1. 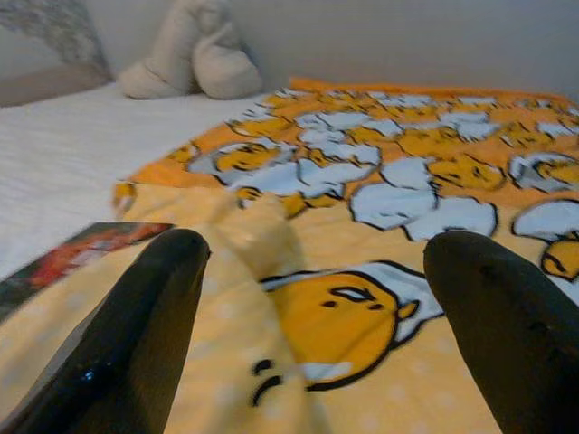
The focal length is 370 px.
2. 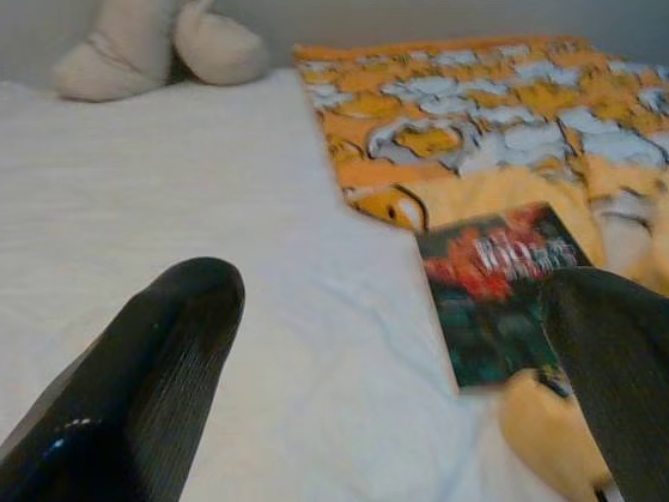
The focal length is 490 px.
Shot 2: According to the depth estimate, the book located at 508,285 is 413 mm from the camera.
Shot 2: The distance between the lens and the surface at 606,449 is 81 mm.
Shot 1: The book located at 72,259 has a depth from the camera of 376 mm.
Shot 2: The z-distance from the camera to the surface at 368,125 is 796 mm.
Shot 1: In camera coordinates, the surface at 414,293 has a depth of 319 mm.
